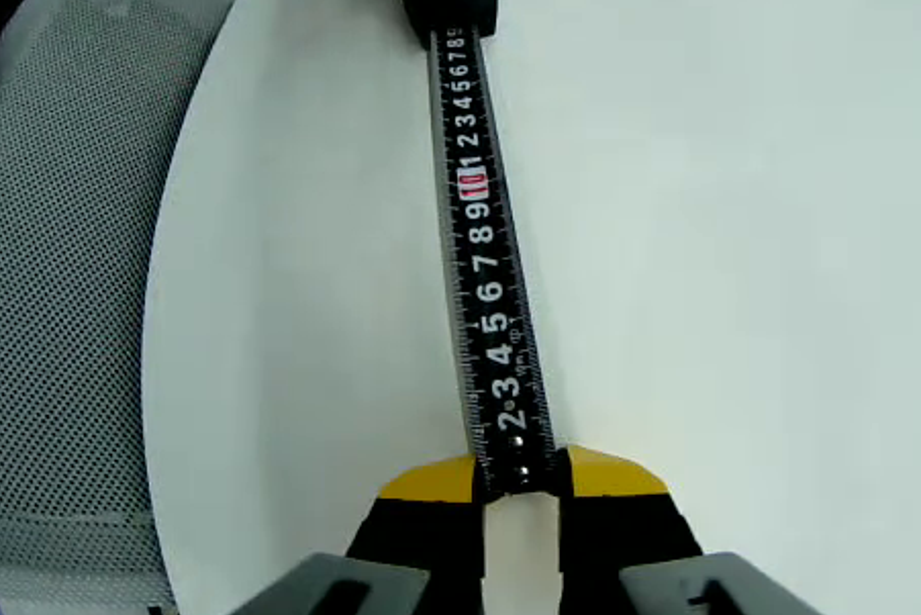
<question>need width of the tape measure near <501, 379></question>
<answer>It's about 2.3 centimeters across.</answer>
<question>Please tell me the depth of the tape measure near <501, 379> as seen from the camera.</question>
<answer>About 12.2 centimeters.</answer>
